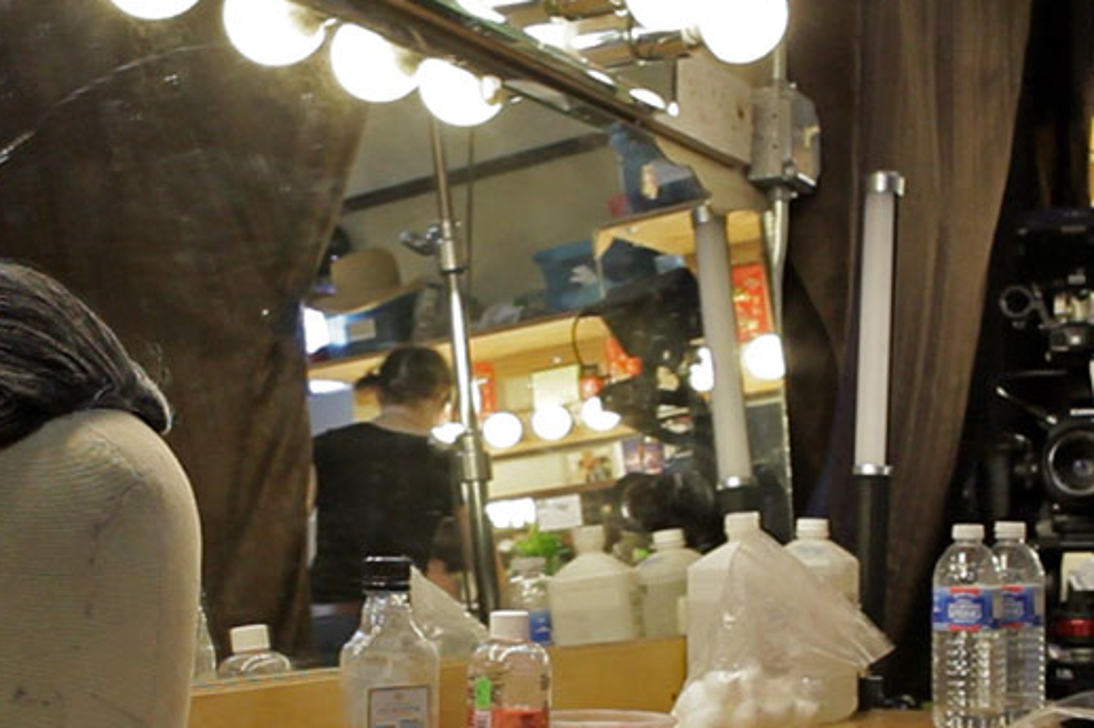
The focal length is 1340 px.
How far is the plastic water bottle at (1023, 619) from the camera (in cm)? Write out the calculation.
Edges: (1014, 521), (1029, 714)
Real size: about 24.4 cm
Size in the image = sqrt((1029 - 1014)^2 + (714 - 521)^2) = 194 px
Distance = focal length * real size / size in the image = 1340 * 24.4 / 194 = 168.5 cm
